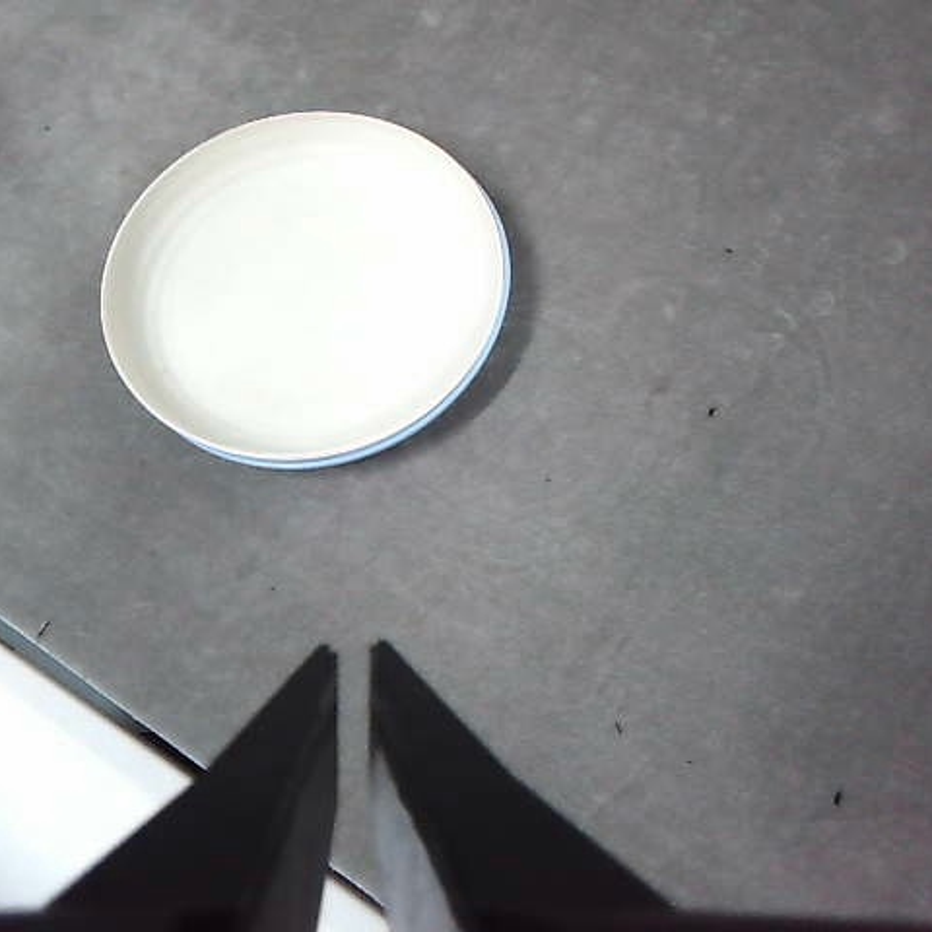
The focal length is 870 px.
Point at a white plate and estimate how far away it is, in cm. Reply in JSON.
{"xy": [305, 282], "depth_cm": 46.1}
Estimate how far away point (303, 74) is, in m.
0.527
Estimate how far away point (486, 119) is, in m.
0.487
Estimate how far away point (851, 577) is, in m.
0.361
